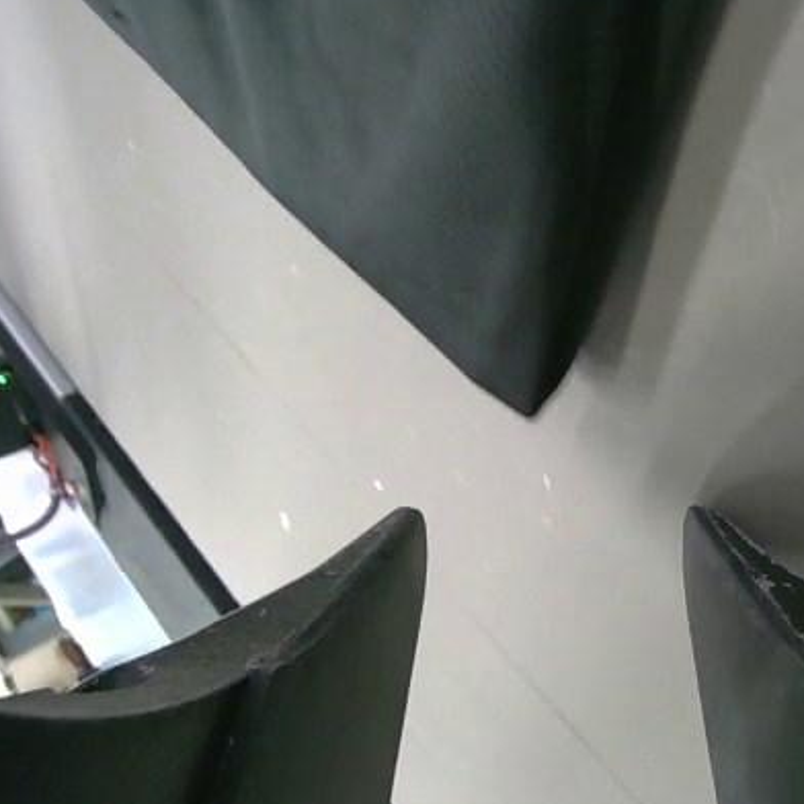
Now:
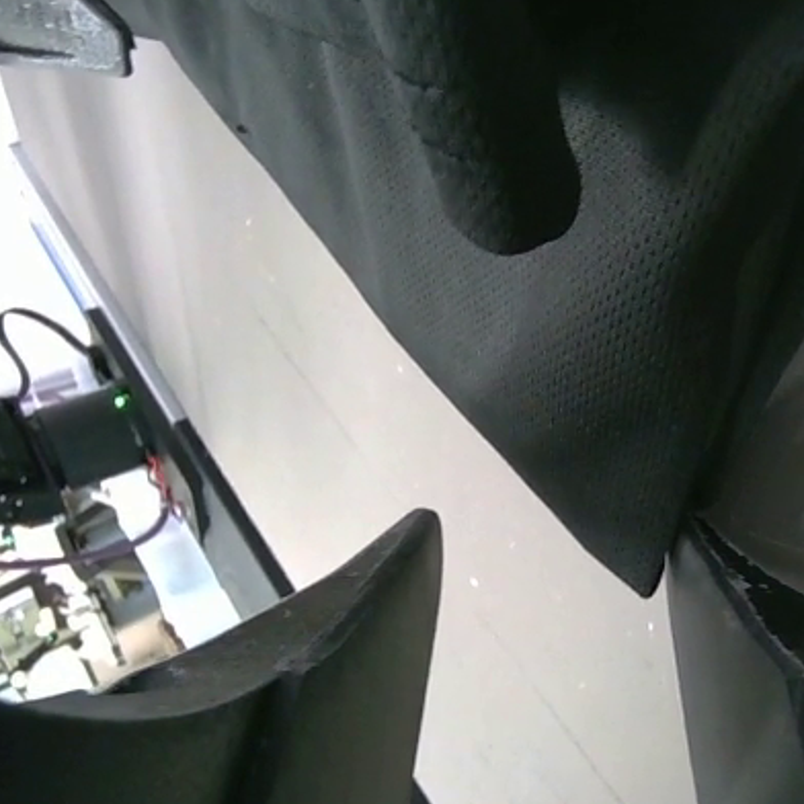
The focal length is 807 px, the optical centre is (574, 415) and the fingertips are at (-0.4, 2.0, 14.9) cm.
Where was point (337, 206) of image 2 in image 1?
[216, 73]
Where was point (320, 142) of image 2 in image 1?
[196, 10]
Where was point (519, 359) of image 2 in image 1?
[397, 169]
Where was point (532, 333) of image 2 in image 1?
[407, 136]
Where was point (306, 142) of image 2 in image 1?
[182, 12]
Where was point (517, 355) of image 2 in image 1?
[395, 166]
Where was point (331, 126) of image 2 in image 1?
out of view
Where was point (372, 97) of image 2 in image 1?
out of view
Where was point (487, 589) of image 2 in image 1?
[391, 490]
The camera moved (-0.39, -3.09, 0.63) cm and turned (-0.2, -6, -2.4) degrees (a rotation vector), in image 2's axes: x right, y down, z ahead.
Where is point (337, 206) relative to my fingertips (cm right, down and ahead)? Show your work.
In image 1: (216, 73)
Lens distortion: small
With the camera's turn undone = (216, 73) rotated by (0.2, 6, 2.4) degrees = (326, 70)
Parallax in y = 70 - 206 = -136 px
Pixels from centre = 70 - 415 = -345 px
Depth = (focal length * move down - pixels from centre * move ahead) / parallax = (807 * (-3.09) - (-345) * 0.63) / (-136) = (-2493.63 - (-217.35)) / (-136) = -2276.28 / (-136) = 16.7 cm
Right of the camera = (x - centre x) * depth / focal length = (337 - 574) * 16.7 / 807 = -4.9 cm
Down from the camera = (y - centre y) * depth / focal length = (206 - 415) * 16.7 / 807 = -4.3 cm
Offset = (right, down, depth) - fingertips = (-4.9, -4.3, 16.7) - (-0.4, 2.0, 14.9) = (-4.5, -6.3, 1.8) cm
Between the fingers? no
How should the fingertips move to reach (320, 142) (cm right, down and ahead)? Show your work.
In image 1: (196, 10)
Lens distortion: small
With the camera's turn undone = (196, 10) rotated by (0.2, 6, 2.4) degrees = (310, 10)
Parallax in y = 10 - 142 = -132 px
Pixels from centre = 10 - 415 = -405 px
Depth = (focal length * move down - pixels from centre * move ahead) / parallax = (807 * (-3.09) - (-405) * 0.63) / (-132) = (-2493.63 - (-255.15)) / (-132) = -2238.48 / (-132) = 17.0 cm
Right of the camera = (x - centre x) * depth / focal length = (320 - 574) * 17.0 / 807 = -5.4 cm
Down from the camera = (y - centre y) * depth / focal length = (142 - 415) * 17.0 / 807 = -5.8 cm
Offset = (right, down, depth) - fingertips = (-5.4, -5.8, 17.0) - (-0.4, 2.0, 14.9) = (-5.0, -7.8, 2.1) cm
Between the fingers? no
